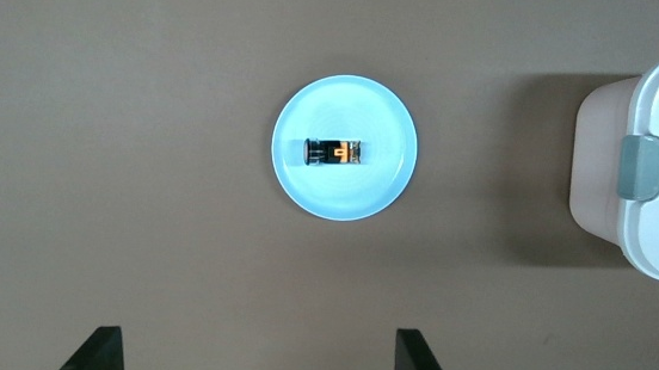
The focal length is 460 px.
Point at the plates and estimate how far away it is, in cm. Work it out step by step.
Position in the image: (344, 192)
Opposite edges: (271, 148), (417, 148)
Size in the image = 417 - 271 = 146 px
True size ≈ 18.8 cm
Distance from the camera = focal length * true size / size in the image = 460 * 18.8 / 146 = 59.2 cm
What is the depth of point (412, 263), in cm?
62.8
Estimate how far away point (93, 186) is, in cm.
61.4
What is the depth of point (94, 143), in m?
0.61
